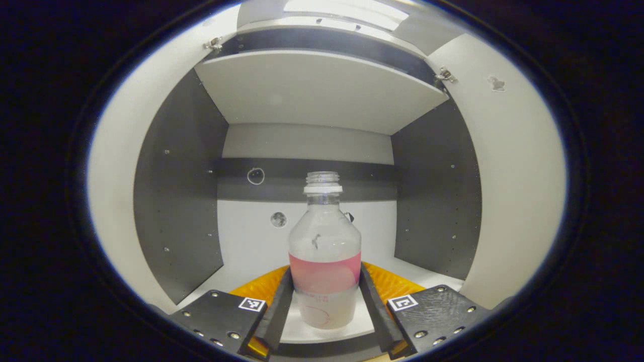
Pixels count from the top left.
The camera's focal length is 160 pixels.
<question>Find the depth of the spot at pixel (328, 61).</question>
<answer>0.198 m</answer>
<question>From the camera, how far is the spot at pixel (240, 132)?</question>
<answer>0.387 m</answer>
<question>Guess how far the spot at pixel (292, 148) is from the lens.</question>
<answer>0.413 m</answer>
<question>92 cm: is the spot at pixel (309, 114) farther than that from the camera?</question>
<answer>No</answer>
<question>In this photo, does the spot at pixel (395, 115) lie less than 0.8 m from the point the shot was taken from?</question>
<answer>Yes</answer>
